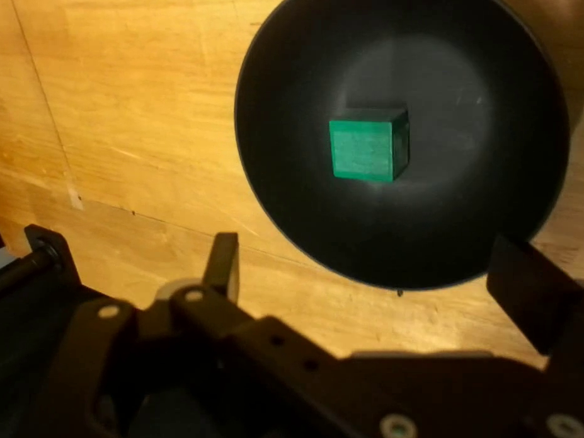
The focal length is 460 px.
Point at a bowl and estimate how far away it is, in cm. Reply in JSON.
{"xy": [463, 221], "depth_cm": 27.7}
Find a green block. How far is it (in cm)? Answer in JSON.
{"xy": [363, 150], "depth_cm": 27.7}
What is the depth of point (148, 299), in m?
0.565
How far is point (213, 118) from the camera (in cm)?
38.0
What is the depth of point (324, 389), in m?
0.075
